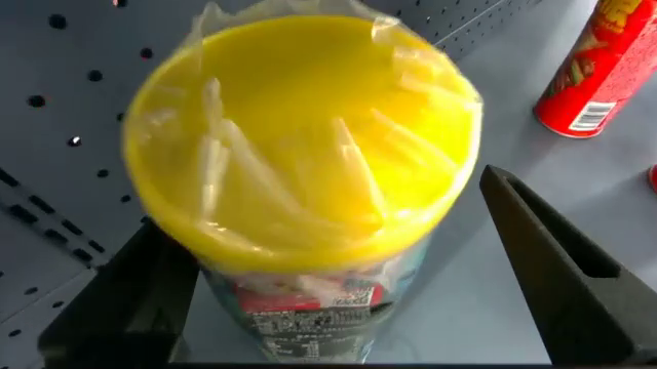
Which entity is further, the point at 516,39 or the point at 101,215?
the point at 516,39

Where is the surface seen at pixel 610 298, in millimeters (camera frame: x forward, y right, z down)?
(73, 61, 23)

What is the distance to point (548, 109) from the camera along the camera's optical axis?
1.113 feet

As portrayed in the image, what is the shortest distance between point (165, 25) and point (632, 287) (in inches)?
8.39

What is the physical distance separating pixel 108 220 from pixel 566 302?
9.52 inches

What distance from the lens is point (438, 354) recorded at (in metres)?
0.230

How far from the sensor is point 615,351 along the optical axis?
0.225 feet

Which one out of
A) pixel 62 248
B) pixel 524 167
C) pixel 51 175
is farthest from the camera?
pixel 524 167

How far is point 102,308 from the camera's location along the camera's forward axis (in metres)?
0.071

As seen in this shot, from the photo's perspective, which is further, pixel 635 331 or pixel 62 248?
pixel 62 248

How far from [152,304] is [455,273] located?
0.236m

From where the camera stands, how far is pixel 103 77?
6.69 inches

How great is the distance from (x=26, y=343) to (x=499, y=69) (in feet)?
1.744

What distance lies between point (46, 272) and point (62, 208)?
0.050 meters

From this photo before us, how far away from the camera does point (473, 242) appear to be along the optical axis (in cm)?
28.0

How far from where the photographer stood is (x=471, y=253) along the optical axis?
274 millimetres

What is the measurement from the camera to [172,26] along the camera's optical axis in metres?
0.179

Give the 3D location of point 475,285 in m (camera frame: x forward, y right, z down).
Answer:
(0.258, 0.113, 0.070)

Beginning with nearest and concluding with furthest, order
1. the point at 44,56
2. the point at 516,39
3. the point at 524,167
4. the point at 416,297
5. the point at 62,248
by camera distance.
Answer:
1. the point at 44,56
2. the point at 62,248
3. the point at 416,297
4. the point at 524,167
5. the point at 516,39

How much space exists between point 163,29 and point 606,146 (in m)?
0.405

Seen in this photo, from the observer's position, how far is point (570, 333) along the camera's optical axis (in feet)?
0.266

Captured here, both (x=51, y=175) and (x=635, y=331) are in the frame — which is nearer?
(x=635, y=331)

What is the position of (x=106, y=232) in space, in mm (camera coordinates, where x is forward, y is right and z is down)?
(224, -146, 26)
